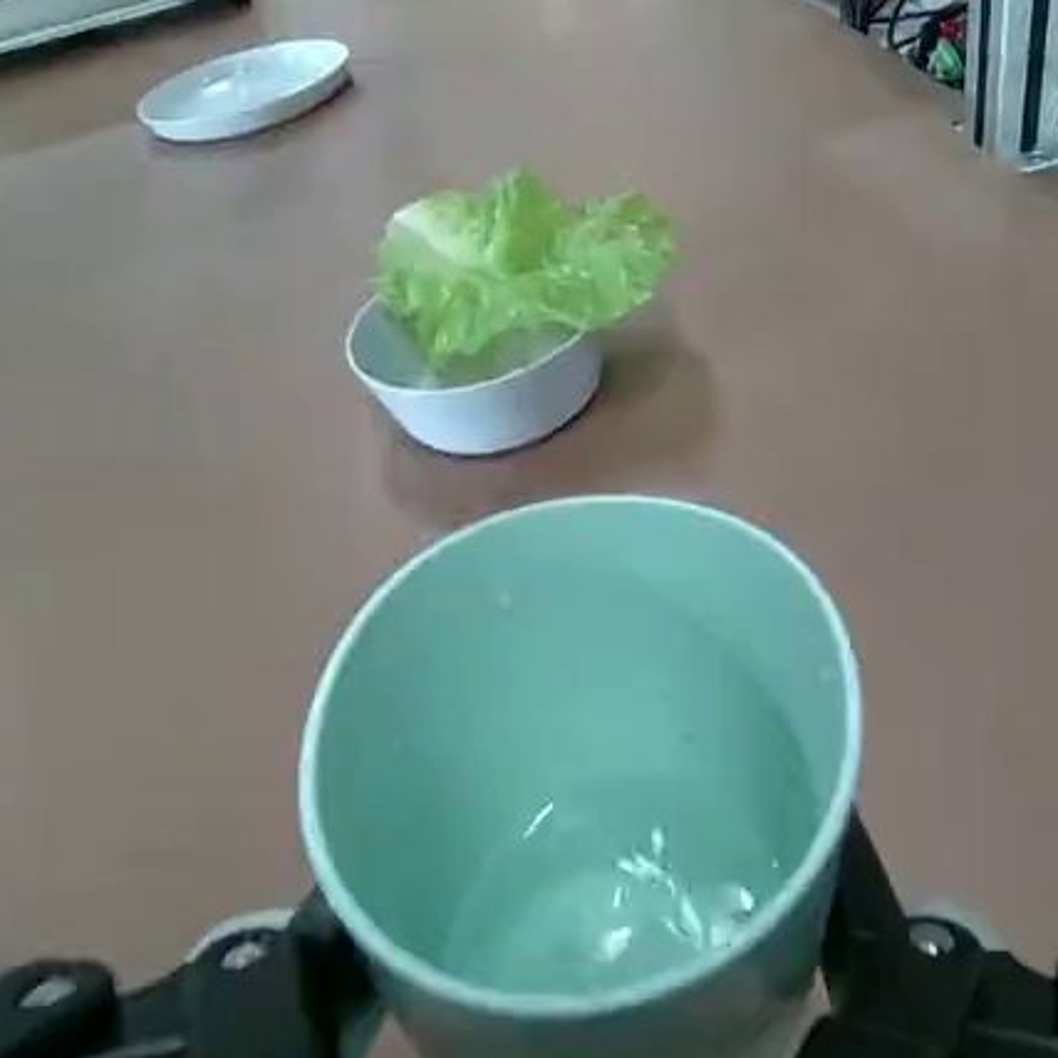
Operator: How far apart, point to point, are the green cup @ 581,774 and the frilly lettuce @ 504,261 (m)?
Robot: 0.313 m
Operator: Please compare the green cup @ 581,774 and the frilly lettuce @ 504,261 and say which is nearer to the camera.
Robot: The green cup
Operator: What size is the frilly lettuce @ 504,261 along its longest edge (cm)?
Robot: 13.9 cm
